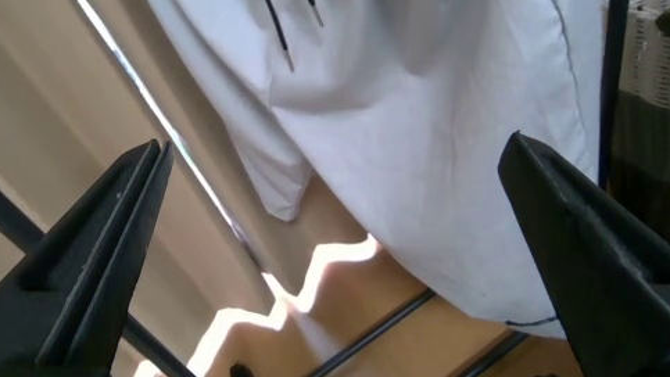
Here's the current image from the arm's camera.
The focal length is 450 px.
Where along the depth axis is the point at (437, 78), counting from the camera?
around 37.6 centimeters
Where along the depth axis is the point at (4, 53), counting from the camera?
around 45.6 centimeters
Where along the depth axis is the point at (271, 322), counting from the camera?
around 89.5 centimeters
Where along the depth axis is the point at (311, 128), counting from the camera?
around 45.5 centimeters
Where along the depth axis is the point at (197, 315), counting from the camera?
around 81.1 centimeters
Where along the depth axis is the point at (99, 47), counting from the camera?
around 50.3 centimeters
